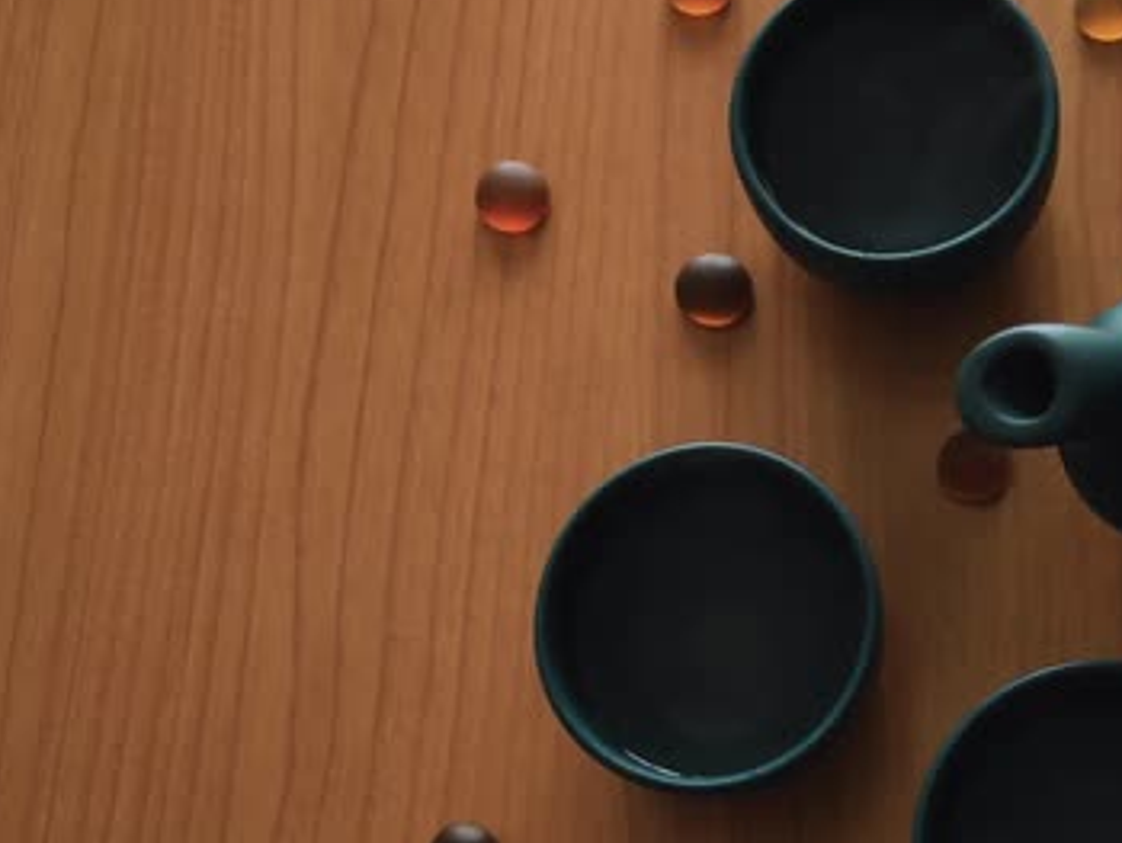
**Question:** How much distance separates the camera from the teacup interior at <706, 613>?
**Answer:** 622 mm.

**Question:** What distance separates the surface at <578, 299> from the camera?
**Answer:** 652 mm.

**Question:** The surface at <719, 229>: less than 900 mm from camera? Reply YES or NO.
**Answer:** YES.

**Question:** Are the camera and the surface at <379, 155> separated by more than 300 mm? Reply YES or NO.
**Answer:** YES.

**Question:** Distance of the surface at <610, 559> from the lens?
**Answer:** 621 mm.

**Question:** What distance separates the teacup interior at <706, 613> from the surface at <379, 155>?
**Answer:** 132 mm.

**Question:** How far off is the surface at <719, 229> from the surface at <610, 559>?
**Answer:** 80 mm.

